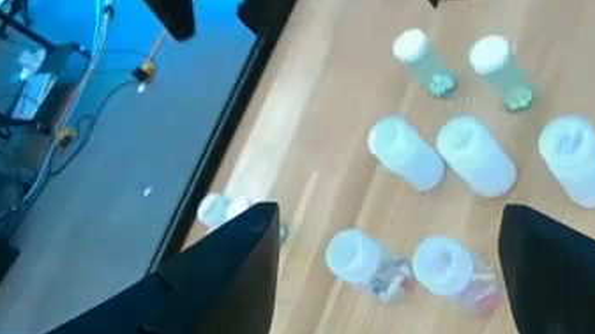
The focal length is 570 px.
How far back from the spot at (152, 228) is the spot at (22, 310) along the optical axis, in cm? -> My estimate is 35 cm.
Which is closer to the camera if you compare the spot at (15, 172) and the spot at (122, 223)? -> The spot at (122, 223), I think.
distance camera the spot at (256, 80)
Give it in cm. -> Depth: 72 cm.
